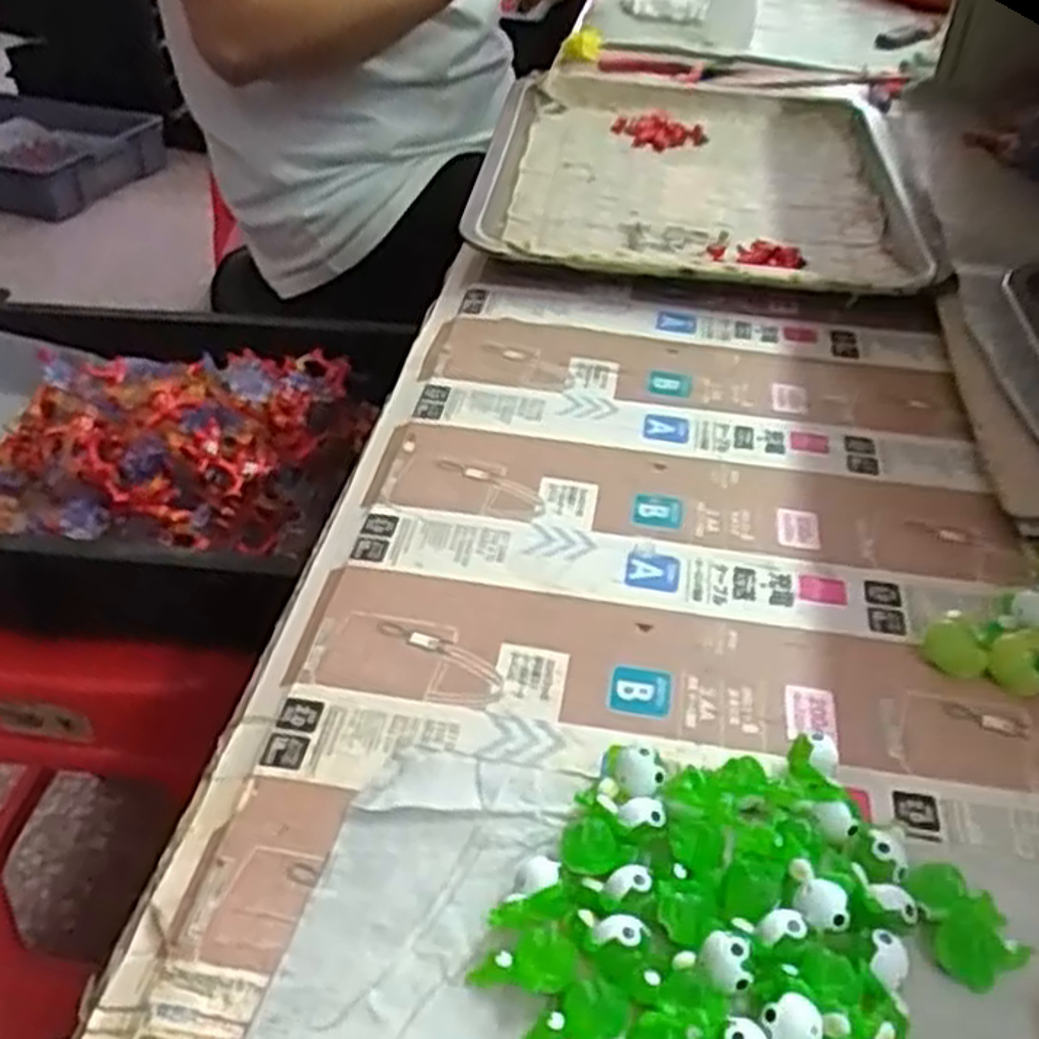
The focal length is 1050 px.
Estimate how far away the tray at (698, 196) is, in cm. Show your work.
Edges: (461, 217), (935, 259)
Actual size ≈ 29.9 cm
Size in the image = √((935 − 461)² + (259 − 217)²) = 476 px
Depth = focal length × actual size / size in the image = 1050 × 29.9 / 476 = 66.0 cm
